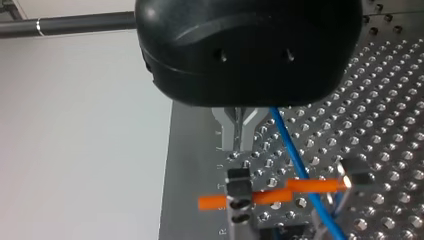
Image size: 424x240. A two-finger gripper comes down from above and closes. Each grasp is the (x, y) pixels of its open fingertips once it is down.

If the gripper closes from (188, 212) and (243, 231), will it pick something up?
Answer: Yes

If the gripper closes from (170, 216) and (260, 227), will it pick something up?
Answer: Yes

